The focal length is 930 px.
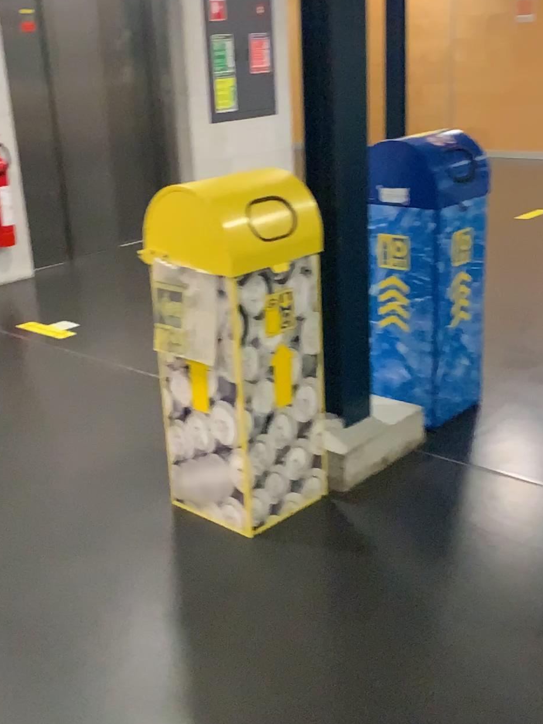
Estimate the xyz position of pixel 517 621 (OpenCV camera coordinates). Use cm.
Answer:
(62, 66, 238)

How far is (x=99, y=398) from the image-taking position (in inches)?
158

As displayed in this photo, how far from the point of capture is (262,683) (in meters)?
2.21

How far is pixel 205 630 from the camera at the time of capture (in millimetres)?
2419

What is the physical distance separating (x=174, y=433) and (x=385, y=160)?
127 centimetres

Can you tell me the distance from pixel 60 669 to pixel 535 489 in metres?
1.59

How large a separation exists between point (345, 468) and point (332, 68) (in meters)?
1.31

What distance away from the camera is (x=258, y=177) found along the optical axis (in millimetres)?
2695

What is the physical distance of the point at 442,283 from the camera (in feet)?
11.2

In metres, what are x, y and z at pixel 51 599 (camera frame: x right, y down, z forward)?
(-0.60, 0.65, 2.58)

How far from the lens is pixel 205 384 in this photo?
9.24ft

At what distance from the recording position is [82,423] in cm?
375

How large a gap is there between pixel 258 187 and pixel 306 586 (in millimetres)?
1140

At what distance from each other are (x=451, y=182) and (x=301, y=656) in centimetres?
179

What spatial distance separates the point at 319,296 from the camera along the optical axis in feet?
10.3

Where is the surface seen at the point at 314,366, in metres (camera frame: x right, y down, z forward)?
(0.14, 0.02, 2.98)

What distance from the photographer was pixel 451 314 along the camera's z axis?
11.1ft
